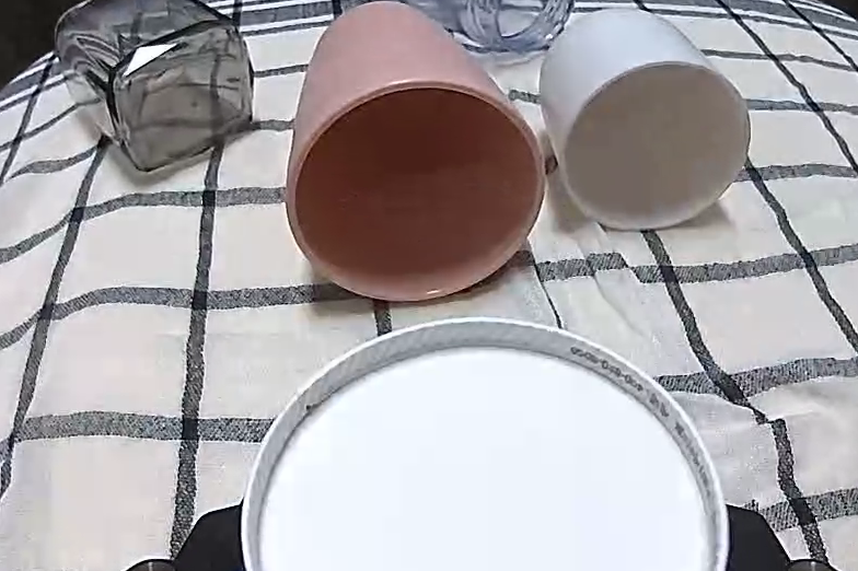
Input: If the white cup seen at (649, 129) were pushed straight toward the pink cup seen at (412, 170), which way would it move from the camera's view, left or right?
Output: Left
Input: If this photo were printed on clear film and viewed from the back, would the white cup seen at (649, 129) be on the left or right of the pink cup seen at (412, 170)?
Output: Left
